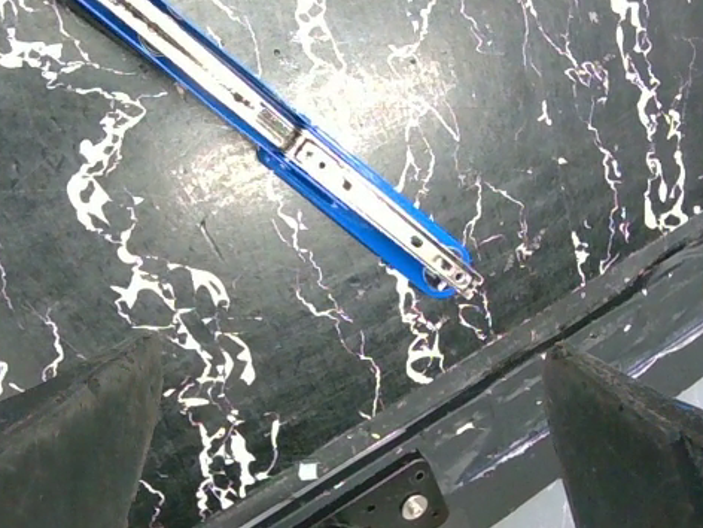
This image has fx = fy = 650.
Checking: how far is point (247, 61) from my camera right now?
about 315 millimetres
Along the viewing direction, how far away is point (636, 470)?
about 98 millimetres
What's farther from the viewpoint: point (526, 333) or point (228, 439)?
point (526, 333)
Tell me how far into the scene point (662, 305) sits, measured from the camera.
about 500 millimetres
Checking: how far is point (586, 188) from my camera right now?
about 427 millimetres
